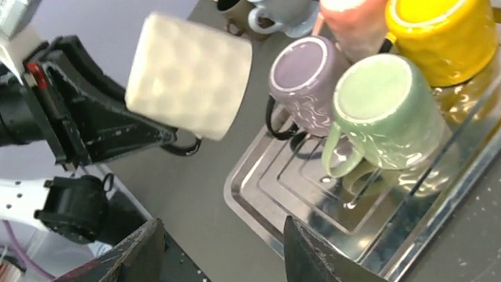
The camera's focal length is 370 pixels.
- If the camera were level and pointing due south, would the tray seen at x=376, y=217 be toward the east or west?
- west
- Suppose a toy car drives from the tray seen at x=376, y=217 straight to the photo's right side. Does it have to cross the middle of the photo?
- no
